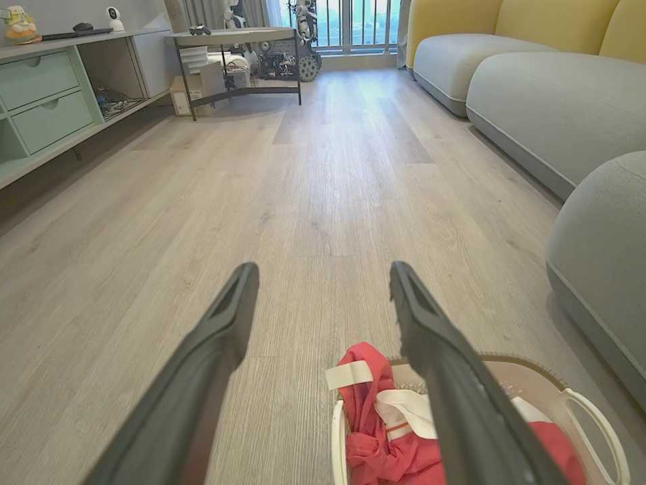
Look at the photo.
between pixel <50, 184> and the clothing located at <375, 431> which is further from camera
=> In this photo, of pixel <50, 184> and the clothing located at <375, 431>, the more distant one is pixel <50, 184>.
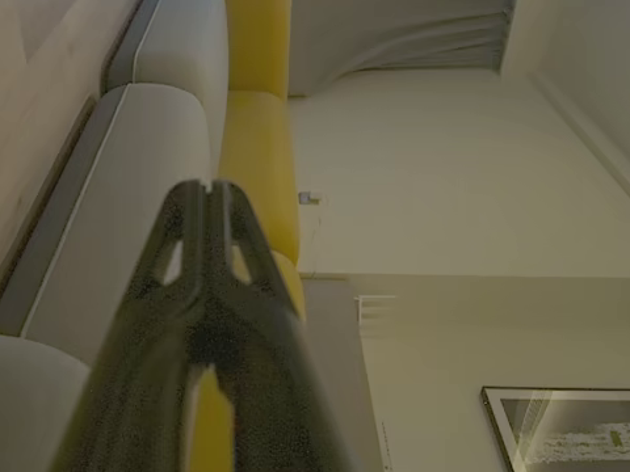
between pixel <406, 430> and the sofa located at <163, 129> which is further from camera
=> In this photo, of pixel <406, 430> and the sofa located at <163, 129>, the more distant one is pixel <406, 430>.
